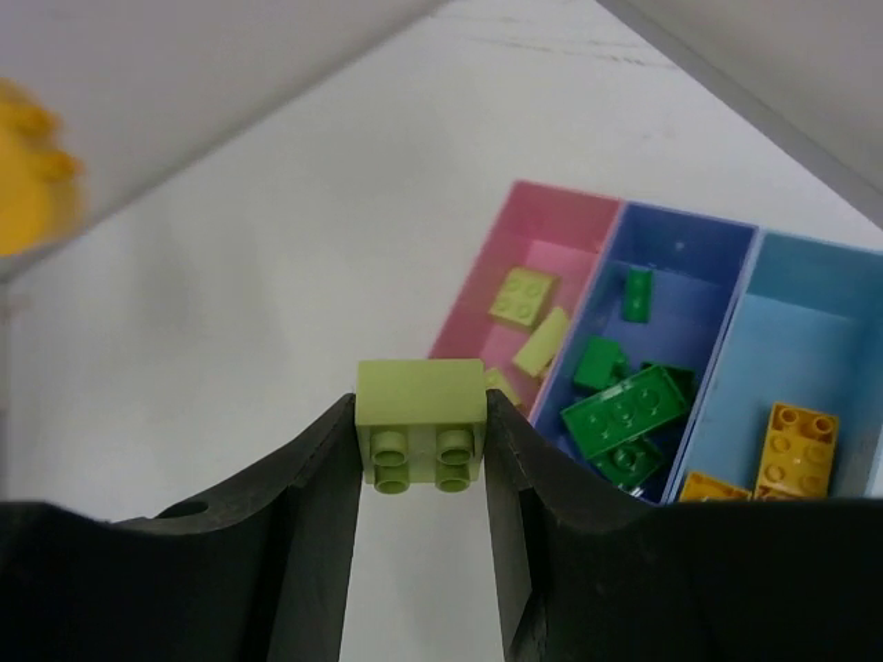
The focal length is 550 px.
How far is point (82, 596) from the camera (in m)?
0.039
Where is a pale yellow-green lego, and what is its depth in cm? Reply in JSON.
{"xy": [421, 410], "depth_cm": 13.0}
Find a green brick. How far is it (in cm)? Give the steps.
Location: (645, 400)
Edges: (573, 436), (676, 386)
Size in the image = √((676 - 573)² + (436 - 386)²) = 114 px
Physical size ≈ 6.4 cm
Depth = focal length · physical size / size in the image = 550 · 6.4 / 114 = 30.9 cm
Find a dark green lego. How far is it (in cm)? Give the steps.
Location: (602, 366)
Edges: (594, 388), (613, 340)
Size in the image = √((613 - 594)² + (388 - 340)²) = 52 px
Physical size ≈ 3.2 cm
Depth = focal length · physical size / size in the image = 550 · 3.2 / 52 = 33.8 cm
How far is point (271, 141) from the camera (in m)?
0.575
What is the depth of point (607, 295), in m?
0.348
